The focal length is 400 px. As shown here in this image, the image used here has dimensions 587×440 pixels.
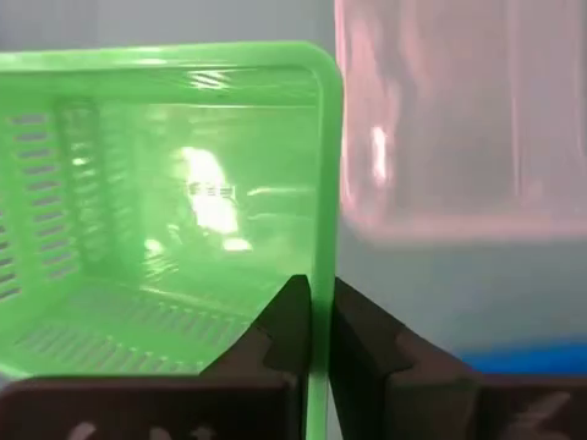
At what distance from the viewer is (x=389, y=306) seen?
289 mm

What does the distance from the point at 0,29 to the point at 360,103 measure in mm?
277

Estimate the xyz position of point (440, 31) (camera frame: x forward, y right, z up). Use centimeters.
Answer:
(28.4, 10.4, 13.4)

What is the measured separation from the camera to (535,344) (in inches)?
11.32

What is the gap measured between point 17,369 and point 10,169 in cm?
8.8

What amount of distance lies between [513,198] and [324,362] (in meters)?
0.247

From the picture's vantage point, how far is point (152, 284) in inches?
8.37

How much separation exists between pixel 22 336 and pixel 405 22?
0.302 m

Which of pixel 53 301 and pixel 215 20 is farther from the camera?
pixel 215 20

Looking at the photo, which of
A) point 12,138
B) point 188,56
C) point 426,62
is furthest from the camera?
point 426,62

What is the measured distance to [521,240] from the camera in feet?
0.937

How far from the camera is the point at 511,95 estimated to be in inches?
11.17

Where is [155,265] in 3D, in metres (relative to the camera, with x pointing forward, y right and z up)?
(0.216, -0.076, -0.025)

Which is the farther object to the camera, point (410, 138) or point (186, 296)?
point (410, 138)

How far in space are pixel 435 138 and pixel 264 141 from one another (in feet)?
0.503

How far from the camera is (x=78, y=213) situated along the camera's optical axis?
20.7cm

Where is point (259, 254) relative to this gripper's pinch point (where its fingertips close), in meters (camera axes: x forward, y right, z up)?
(0.089, -0.023, 0.003)

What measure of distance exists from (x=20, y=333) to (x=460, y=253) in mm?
271

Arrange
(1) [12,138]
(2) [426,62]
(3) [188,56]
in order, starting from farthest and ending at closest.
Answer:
(2) [426,62] → (1) [12,138] → (3) [188,56]

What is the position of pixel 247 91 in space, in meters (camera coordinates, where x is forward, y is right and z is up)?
(0.164, -0.019, 0.053)

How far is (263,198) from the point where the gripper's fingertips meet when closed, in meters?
0.091

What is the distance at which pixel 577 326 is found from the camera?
28.6 cm

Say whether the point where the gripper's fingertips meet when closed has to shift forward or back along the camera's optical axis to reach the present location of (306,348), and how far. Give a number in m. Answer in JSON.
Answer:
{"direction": "back", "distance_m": 0.038}

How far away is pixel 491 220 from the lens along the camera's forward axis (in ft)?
0.938

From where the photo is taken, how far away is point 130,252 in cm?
21.8

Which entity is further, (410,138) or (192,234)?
(410,138)

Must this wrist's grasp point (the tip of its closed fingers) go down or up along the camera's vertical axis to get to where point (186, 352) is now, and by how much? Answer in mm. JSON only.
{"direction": "down", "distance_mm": 38}
